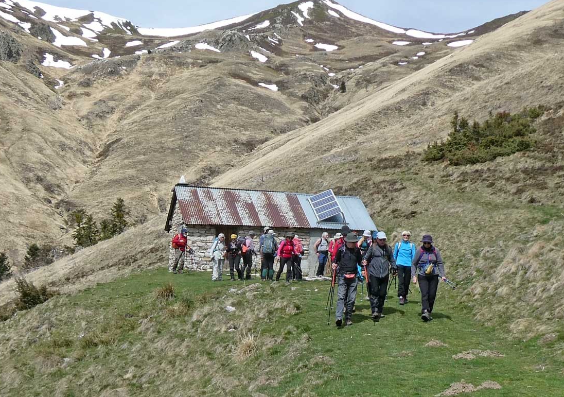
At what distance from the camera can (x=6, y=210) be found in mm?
69270

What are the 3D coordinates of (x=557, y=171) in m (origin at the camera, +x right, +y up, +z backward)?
(14.88, 1.47, -27.93)

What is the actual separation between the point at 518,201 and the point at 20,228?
60439 millimetres

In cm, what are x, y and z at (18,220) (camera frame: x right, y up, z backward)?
(-3463, -285, -6783)

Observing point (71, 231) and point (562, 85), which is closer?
point (562, 85)

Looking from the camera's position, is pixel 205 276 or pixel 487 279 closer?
pixel 487 279

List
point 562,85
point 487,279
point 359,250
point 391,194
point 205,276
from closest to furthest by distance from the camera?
point 359,250
point 487,279
point 205,276
point 391,194
point 562,85

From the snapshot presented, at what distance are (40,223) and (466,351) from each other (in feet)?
219

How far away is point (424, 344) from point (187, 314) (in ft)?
30.5

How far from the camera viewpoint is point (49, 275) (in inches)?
1603

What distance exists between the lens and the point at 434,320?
15644 millimetres

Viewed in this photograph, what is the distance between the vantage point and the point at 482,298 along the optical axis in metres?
17.0

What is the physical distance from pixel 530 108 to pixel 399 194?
14.1m

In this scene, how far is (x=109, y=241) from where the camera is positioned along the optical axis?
47.1m

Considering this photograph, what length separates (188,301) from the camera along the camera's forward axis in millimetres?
19916

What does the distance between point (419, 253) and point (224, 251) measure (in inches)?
456

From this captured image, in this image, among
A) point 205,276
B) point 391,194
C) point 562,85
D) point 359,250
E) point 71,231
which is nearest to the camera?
point 359,250

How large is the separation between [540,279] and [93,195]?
2841 inches

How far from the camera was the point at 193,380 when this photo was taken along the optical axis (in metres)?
14.6

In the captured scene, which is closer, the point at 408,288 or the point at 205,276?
the point at 408,288

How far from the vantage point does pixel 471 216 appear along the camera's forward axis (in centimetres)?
2671

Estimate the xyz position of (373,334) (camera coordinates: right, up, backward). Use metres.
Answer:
(2.53, -3.78, -14.30)

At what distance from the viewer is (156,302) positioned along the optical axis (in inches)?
820
